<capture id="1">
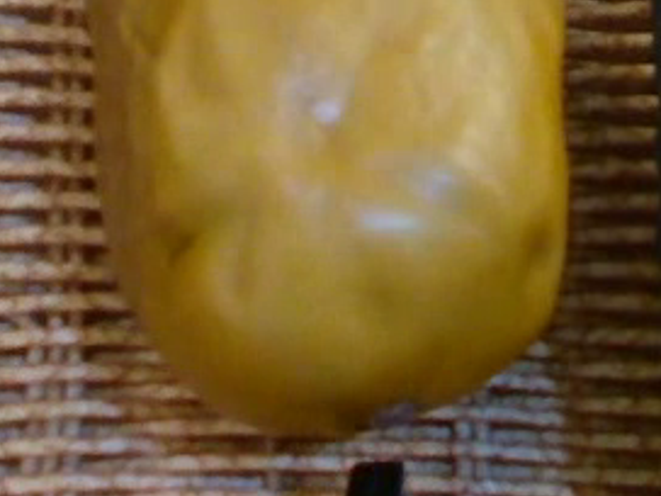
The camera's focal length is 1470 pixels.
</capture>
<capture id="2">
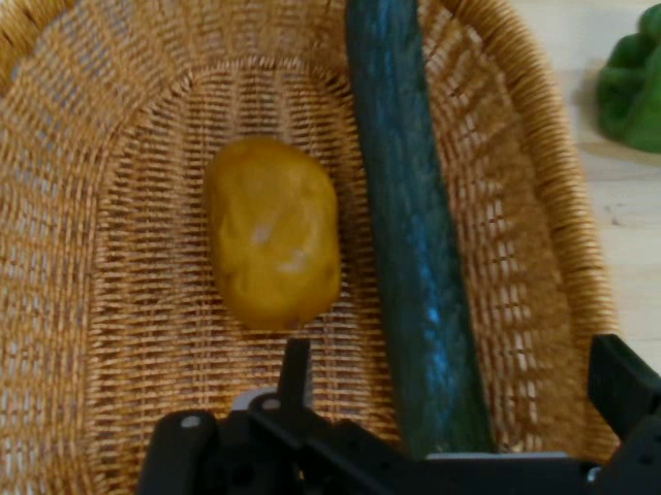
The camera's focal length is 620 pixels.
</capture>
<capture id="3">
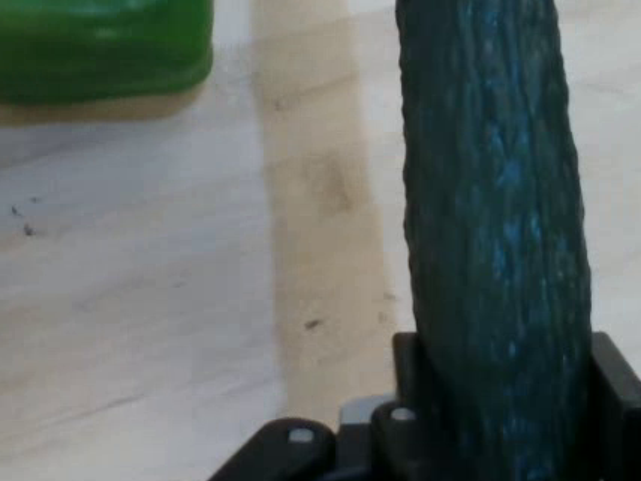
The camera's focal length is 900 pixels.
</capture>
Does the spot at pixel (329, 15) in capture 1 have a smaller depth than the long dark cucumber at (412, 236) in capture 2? Yes
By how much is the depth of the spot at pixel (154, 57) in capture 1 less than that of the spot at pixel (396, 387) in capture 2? 3.6 inches
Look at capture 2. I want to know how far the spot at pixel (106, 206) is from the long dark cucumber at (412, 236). 6.3 inches
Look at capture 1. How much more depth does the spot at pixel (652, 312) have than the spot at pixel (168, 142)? 2.0 inches
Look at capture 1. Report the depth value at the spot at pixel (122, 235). 7.4 inches
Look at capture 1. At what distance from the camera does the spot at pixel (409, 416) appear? 7.5 inches
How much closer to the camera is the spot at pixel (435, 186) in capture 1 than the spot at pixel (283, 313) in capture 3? 5.1 inches
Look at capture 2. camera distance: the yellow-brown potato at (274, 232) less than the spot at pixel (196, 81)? Yes
